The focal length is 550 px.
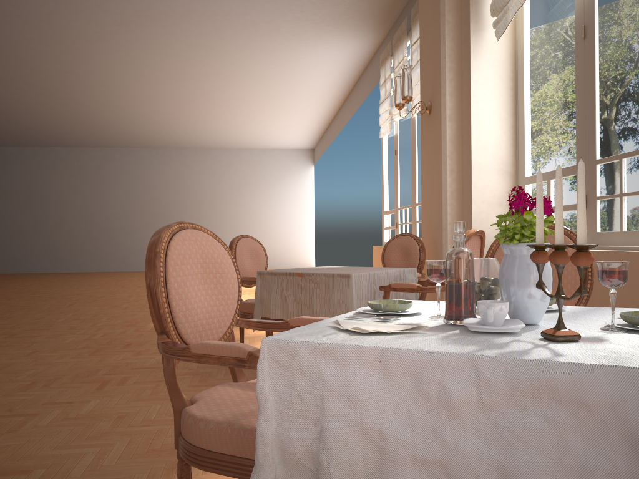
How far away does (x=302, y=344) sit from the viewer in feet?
3.40

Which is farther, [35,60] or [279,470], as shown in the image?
[35,60]

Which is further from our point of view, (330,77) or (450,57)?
(330,77)

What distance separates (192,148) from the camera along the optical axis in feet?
59.4

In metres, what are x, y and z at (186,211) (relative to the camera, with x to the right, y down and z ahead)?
(-4.36, -1.13, 18.10)

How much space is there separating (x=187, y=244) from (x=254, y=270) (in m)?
2.70

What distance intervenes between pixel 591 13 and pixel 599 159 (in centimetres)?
85

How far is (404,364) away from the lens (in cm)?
95

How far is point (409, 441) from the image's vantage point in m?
0.94

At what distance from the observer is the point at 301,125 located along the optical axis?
48.4ft

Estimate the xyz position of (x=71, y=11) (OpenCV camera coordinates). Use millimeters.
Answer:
(-3326, -3148, 7419)

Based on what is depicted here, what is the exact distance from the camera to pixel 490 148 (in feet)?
13.4

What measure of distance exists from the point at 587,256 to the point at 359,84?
10108 mm

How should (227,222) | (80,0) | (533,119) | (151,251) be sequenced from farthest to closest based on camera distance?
(227,222) > (80,0) > (533,119) > (151,251)

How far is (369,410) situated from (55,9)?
26.6 feet

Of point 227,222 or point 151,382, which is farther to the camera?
point 227,222

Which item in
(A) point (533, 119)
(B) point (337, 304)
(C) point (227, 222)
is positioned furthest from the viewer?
(C) point (227, 222)

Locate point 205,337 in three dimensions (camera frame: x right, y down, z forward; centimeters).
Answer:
(-34, 27, 164)

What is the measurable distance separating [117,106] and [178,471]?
12.4 m

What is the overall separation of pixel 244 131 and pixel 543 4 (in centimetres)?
1248

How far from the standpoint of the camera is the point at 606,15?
3069mm

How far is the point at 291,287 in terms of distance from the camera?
351cm

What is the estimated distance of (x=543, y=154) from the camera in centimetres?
374
